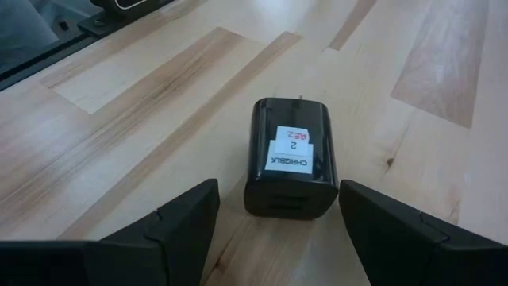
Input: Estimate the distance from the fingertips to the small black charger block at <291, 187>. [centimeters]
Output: 2.3 centimeters
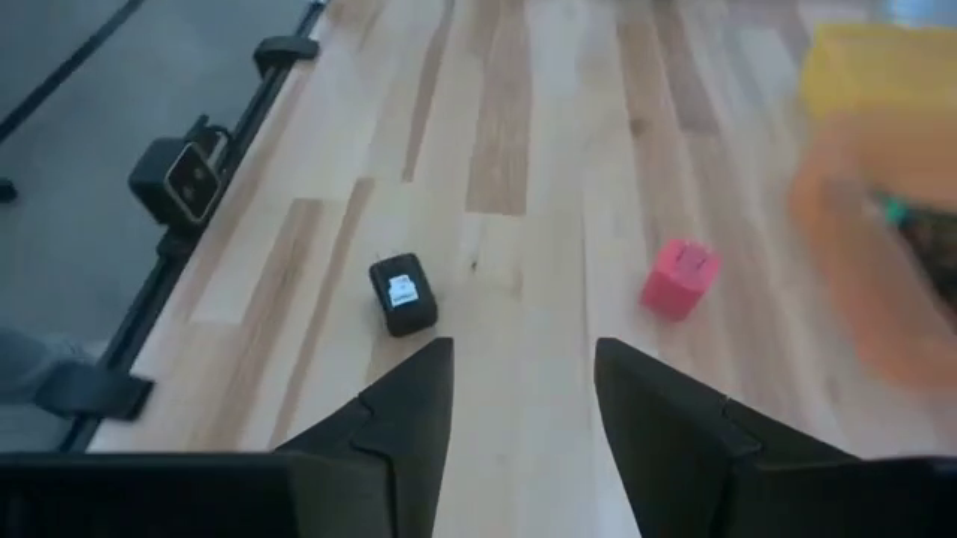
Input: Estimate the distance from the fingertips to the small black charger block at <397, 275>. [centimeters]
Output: 19.6 centimeters
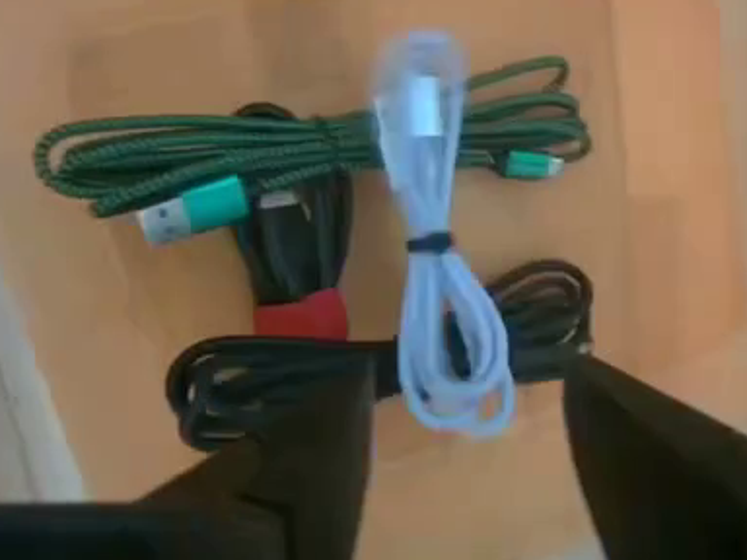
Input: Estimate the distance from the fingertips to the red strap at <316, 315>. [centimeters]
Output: 9.9 centimeters
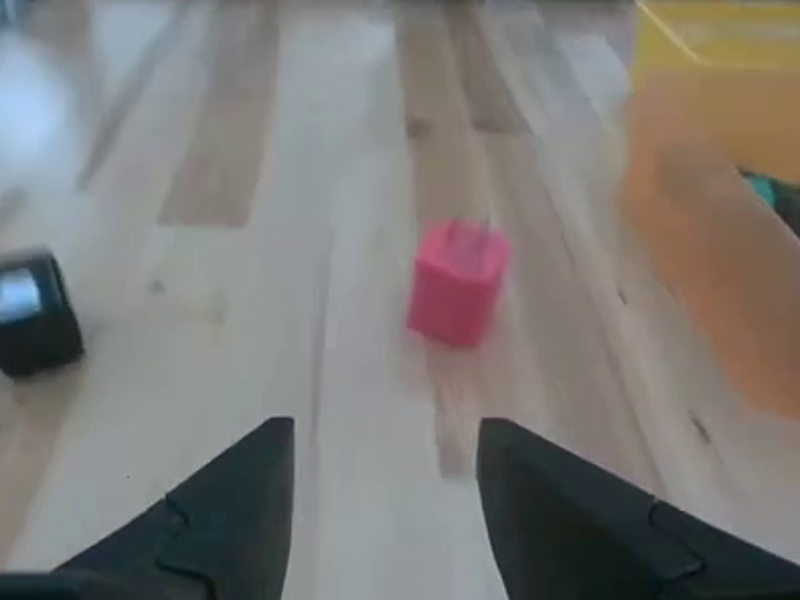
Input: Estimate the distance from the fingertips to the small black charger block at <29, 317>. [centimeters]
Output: 18.3 centimeters
